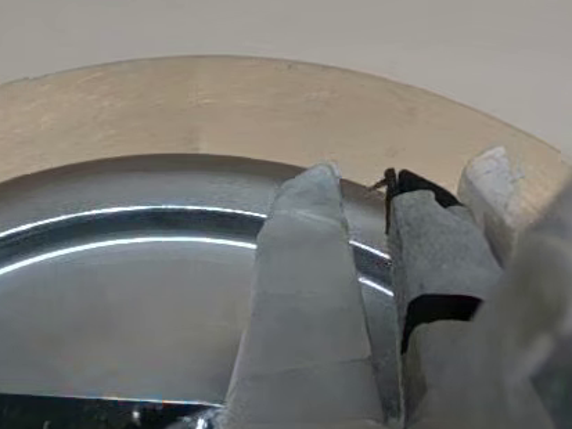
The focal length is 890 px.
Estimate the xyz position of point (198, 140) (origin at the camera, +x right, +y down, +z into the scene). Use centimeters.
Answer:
(-2.0, -1.7, 20.9)

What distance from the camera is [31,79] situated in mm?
220

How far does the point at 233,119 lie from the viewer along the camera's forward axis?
21.1 centimetres

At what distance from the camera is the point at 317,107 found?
0.211m

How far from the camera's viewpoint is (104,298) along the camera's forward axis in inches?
7.94

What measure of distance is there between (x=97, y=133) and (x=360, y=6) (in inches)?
2.85

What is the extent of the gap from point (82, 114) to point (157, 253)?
40 millimetres

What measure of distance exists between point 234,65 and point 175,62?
1.5 centimetres

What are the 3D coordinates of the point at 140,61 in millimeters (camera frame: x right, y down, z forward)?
(-35, -37, 220)

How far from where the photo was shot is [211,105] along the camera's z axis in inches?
8.38

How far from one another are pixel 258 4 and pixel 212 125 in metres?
0.038

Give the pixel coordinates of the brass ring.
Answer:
(74, 116)

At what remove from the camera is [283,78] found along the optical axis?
8.46 inches

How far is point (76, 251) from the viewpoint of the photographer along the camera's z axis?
20.7 cm

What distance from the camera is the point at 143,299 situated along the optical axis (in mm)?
200
